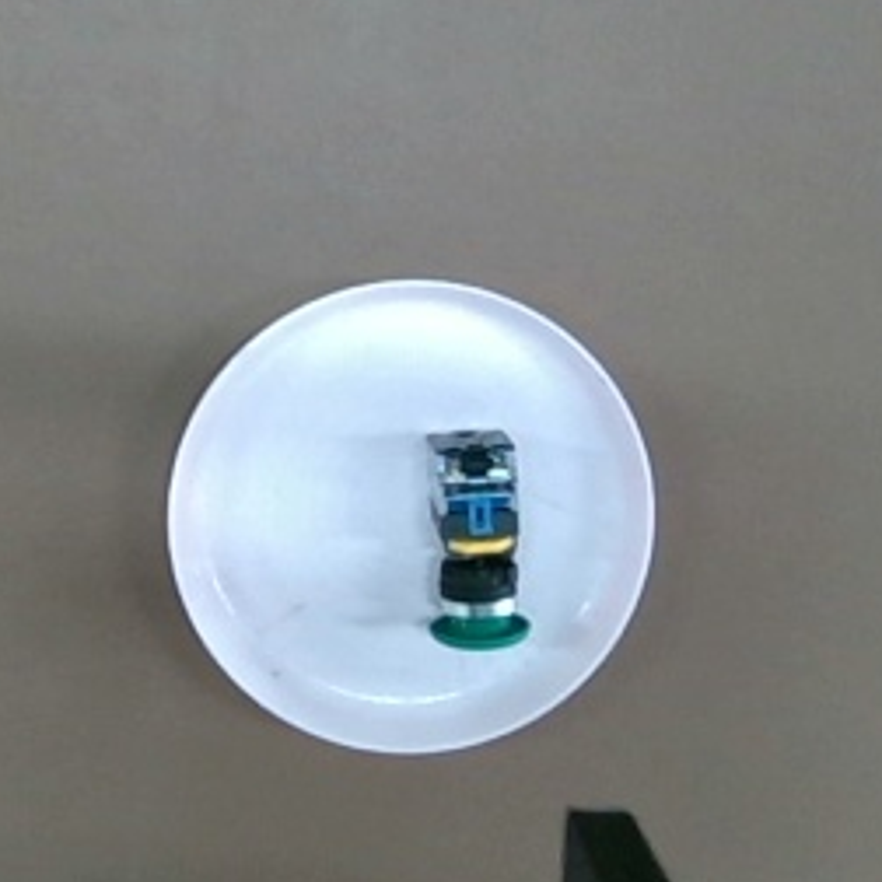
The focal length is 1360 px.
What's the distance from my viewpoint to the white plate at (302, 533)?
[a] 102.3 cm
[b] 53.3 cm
b
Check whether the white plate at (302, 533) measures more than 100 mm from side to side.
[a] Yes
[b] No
a
